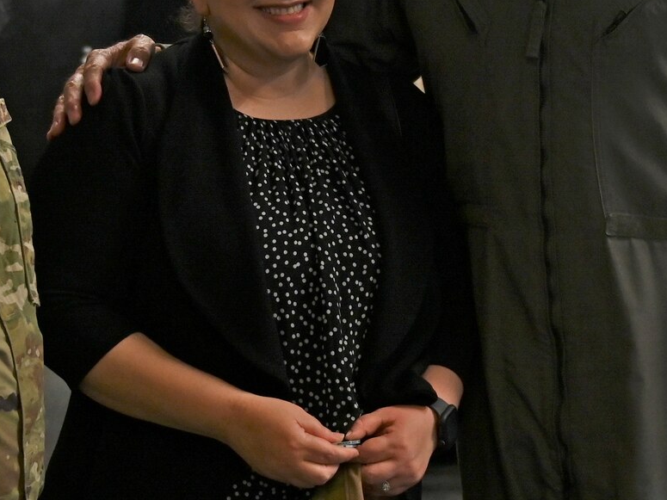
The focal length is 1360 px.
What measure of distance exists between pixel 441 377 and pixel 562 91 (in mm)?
384

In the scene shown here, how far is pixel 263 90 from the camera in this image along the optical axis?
1660 millimetres

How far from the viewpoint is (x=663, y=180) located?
1709 millimetres

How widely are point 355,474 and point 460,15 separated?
0.61 m

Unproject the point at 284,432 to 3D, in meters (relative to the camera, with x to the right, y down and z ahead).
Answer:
(-0.05, 0.20, 1.50)

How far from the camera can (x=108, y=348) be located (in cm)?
153

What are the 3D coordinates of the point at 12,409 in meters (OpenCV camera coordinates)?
(-0.33, 0.16, 1.37)

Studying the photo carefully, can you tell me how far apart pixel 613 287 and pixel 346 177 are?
0.35 m

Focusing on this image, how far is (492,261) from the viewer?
5.78 ft

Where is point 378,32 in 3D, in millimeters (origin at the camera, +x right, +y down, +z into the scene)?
(62, -305, 1899)

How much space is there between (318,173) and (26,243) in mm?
369

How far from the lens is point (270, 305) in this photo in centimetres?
156

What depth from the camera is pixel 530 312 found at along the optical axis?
1.75m

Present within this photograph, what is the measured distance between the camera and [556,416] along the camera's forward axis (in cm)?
177

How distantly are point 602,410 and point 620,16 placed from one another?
0.49 m

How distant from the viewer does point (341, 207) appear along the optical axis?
163cm

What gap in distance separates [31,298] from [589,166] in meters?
0.70

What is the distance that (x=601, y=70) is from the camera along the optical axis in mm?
1700
